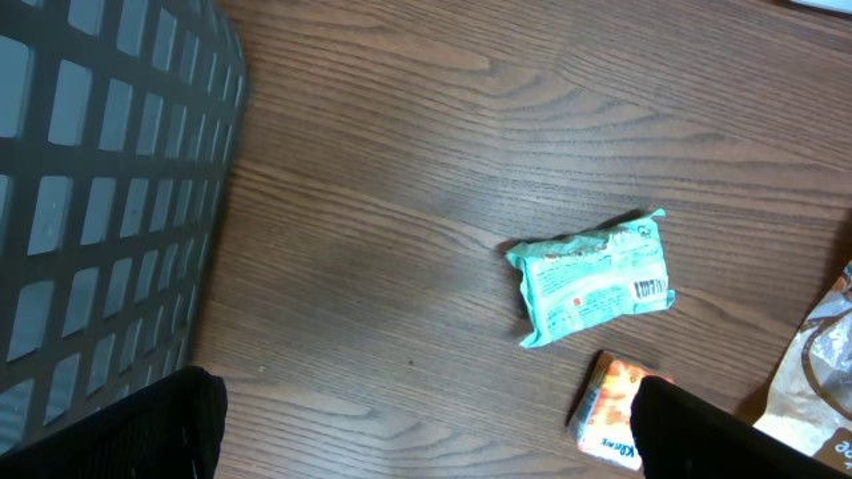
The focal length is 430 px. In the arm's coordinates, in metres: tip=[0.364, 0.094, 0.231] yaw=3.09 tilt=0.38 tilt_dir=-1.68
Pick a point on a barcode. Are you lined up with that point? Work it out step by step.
Barcode: at (648, 288)
Spot straight below the gripper: (419, 259)
Gap right in the image ≈ 0.169 m
Gap up in the image ≈ -0.017 m
Image right, in the arm's axes = (cos(yaw), sin(yaw)) = (cos(3.09), sin(3.09)) = (-0.999, 0.052)
Image up, in the arm's axes = (-sin(yaw), cos(yaw)) = (-0.052, -0.999)
Move = gap right × image right + gap up × image up = 0.169 × (-0.999, 0.052) + (-0.017) × (-0.052, -0.999) = (-0.168, 0.026) m
Goal = tip + move = (0.364, 0.094) + (-0.168, 0.026) = (0.196, 0.120) m
Length of the move = √((-0.168)² + 0.026²) = 0.170 m
Lined up (within 0.02 m)? 0.170 ≥ 0.02, so no
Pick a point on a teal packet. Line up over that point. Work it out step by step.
Teal packet: at (595, 274)
Spot straight below the gripper: (419, 259)
Gap right in the image ≈ 0.127 m
Gap up in the image ≈ -0.007 m
Image right, in the arm's axes = (cos(yaw), sin(yaw)) = (cos(3.09), sin(3.09)) = (-0.999, 0.052)
Image up, in the arm's axes = (-sin(yaw), cos(yaw)) = (-0.052, -0.999)
Move = gap right × image right + gap up × image up = 0.127 × (-0.999, 0.052) + (-0.007) × (-0.052, -0.999) = (-0.127, 0.014) m
Goal = tip + move = (0.364, 0.094) + (-0.127, 0.014) = (0.237, 0.108) m
Length of the move = √((-0.127)² + 0.014²) = 0.128 m
Lined up already (within 0.02 m)? 0.128 ≥ 0.02, so no
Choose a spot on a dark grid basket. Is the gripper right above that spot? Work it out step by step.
Dark grid basket: at (125, 81)
Spot straight below the gripper: (419, 259)
Gap right in the image ≈ -0.111 m
Gap up in the image ≈ 0.086 m
Image right, in the arm's axes = (cos(yaw), sin(yaw)) = (cos(3.09), sin(3.09)) = (-0.999, 0.052)
Image up, in the arm's axes = (-sin(yaw), cos(yaw)) = (-0.052, -0.999)
Move = gap right × image right + gap up × image up = -0.111 × (-0.999, 0.052) + 0.086 × (-0.052, -0.999) = (0.106, -0.092) m
Goal = tip + move = (0.364, 0.094) + (0.106, -0.092) = (0.470, 0.002) m
Length of the move = √(0.106² + (-0.092)²) = 0.140 m
Lined up (within 0.02 m)? 0.140 ≥ 0.02, so no
